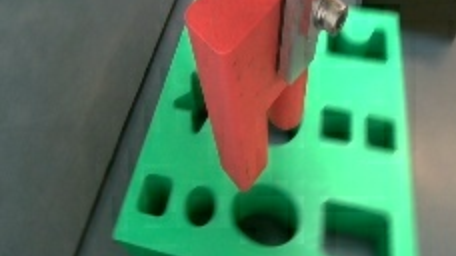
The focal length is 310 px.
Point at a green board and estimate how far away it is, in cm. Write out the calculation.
Position in the image: (329, 227)
Opposite edges: (129, 188), (408, 166)
Size in pixels = √((408 - 129)² + (188 - 166)²) = 280 px
Real size ≈ 23.7 cm
Depth = focal length · real size / size in pixels = 310 · 23.7 / 280 = 26.2 cm
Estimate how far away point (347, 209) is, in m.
0.26
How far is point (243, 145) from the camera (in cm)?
15.8
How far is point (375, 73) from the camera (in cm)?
30.9
